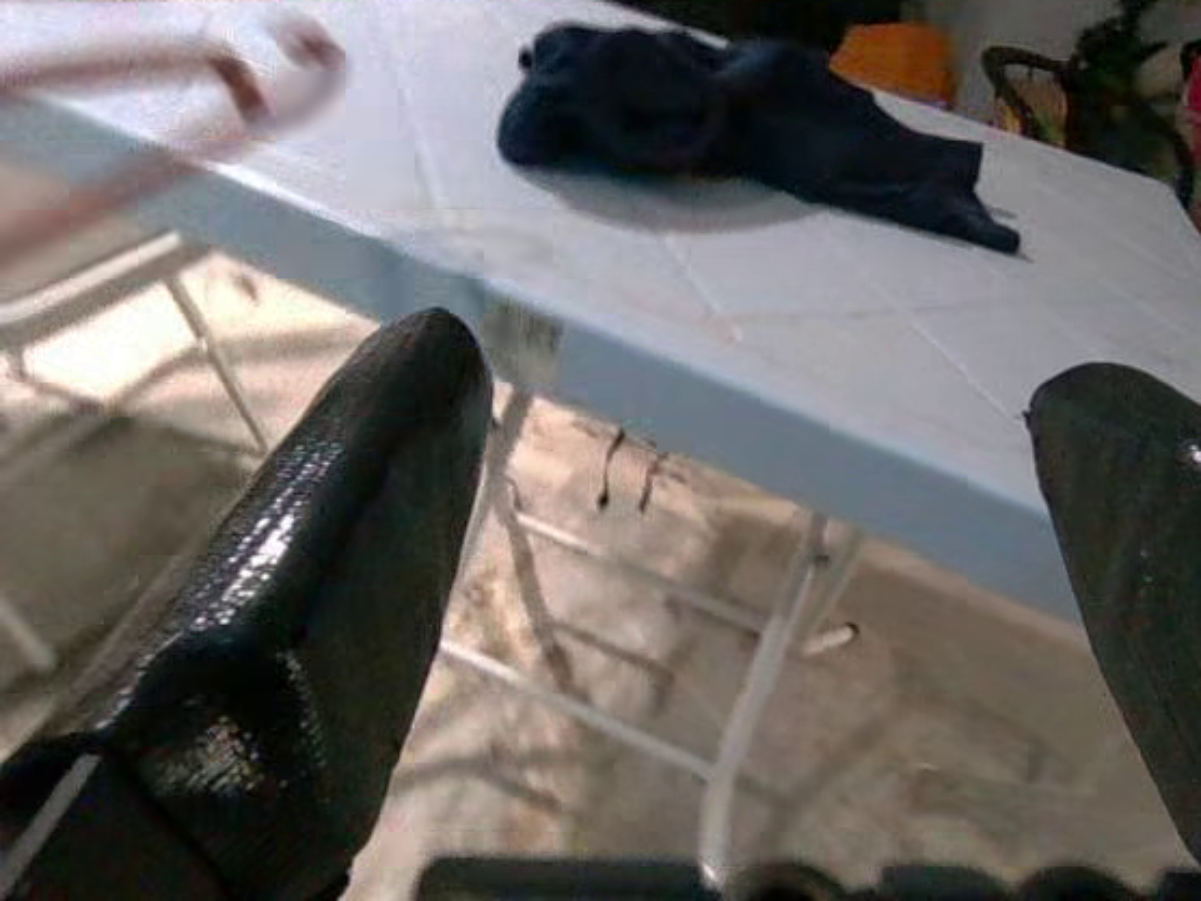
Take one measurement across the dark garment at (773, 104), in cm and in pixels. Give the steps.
True span ~ 8.2 cm
Opposite edges: (759, 185), (784, 42)
Span in the image = sqrt((784 - 759)**2 + (185 - 42)**2) = 145 px
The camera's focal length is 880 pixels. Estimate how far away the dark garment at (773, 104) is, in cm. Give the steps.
Distance = focal length * true span / span in the image = 880 * 8.2 / 145 = 49.8 cm
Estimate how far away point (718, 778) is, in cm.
82.9
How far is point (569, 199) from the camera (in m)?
0.418
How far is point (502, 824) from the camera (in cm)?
89.4
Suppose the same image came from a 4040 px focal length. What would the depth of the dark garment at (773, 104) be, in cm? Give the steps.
Distance = focal length * true span / span in the image = 4040 * 8.2 / 145 = 228.5 cm
